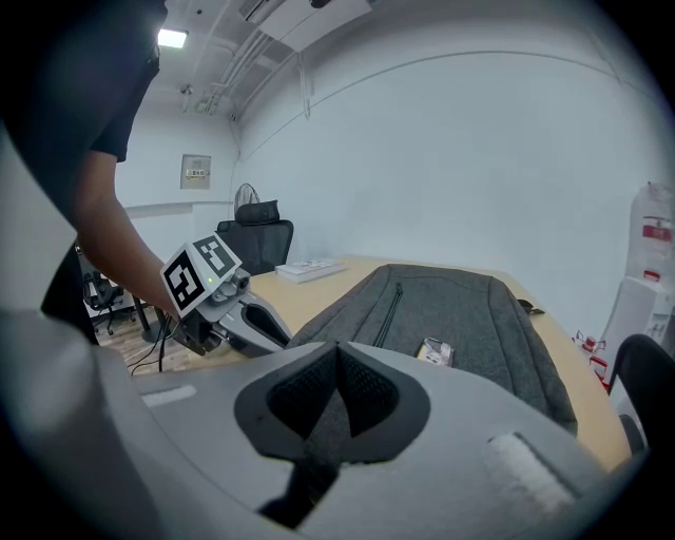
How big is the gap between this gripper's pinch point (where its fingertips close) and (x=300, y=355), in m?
0.027

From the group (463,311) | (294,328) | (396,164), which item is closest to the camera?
(463,311)

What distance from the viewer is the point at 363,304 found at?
271mm

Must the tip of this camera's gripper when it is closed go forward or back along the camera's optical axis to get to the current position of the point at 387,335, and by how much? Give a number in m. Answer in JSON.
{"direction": "forward", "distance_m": 0.102}

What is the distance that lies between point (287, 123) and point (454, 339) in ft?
6.542

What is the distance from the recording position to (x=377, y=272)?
1.245 ft

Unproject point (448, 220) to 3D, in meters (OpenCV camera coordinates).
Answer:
(0.573, -0.228, 0.704)

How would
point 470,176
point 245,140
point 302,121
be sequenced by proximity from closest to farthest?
point 470,176
point 302,121
point 245,140

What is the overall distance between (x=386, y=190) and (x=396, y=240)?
1.020 ft

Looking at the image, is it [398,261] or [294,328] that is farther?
[398,261]

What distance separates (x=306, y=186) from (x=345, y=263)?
2.743 ft

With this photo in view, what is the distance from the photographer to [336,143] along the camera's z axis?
1001 mm

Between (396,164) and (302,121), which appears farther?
(302,121)

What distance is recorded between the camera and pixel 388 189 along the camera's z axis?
2.851 ft

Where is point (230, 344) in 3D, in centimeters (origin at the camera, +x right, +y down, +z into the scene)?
(-12.9, 9.6, 15.9)

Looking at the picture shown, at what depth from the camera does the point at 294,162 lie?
129.6 centimetres

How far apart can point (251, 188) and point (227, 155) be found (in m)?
1.607

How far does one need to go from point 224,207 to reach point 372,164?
2357 mm

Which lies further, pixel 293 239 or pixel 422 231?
pixel 293 239

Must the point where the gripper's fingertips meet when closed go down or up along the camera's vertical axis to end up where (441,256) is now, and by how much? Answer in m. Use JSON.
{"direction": "up", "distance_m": 0.098}

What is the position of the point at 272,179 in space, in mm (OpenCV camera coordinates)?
(-705, -934, 1547)

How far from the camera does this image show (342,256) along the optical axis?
1054mm

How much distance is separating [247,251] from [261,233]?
160 mm

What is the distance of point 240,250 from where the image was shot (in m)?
1.014

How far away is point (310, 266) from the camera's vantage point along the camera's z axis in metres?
0.643

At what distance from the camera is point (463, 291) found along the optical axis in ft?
0.858

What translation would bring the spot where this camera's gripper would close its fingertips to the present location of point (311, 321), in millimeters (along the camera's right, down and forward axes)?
(-29, 25, 108)
